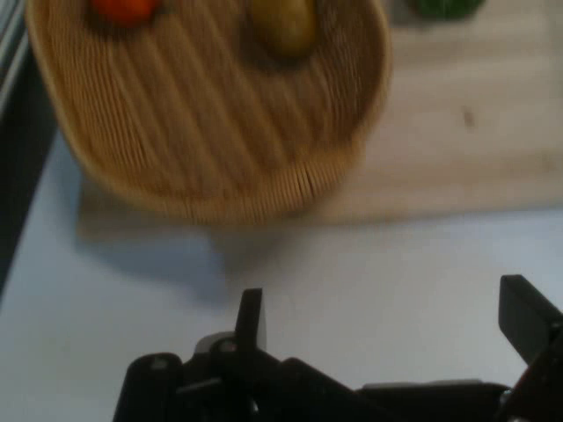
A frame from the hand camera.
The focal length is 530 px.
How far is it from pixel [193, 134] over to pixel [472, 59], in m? Straight line: 0.261 meters.
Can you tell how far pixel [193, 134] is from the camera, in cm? I'd estimate 46.5 centimeters.
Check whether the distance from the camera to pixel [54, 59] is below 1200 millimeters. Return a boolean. true
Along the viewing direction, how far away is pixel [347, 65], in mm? I'd say 461 millimeters.
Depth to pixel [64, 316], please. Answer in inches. That's 16.3 inches.
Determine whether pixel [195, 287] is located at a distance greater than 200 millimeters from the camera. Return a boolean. true
